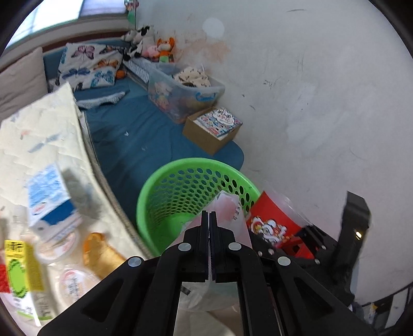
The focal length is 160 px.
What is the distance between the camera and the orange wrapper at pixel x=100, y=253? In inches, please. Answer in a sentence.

The estimated depth of the orange wrapper at pixel x=100, y=253 from the camera is 5.7 inches.

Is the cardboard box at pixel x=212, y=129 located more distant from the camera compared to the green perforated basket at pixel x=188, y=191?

yes

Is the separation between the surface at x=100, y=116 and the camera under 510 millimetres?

no

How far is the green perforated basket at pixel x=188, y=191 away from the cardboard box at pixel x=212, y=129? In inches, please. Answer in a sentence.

The actual distance between the green perforated basket at pixel x=188, y=191 and the cardboard box at pixel x=212, y=129 is close to 18.5 inches.

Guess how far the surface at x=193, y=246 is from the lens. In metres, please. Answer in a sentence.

In this image, the depth of the surface at x=193, y=246 is roughly 0.081 metres.

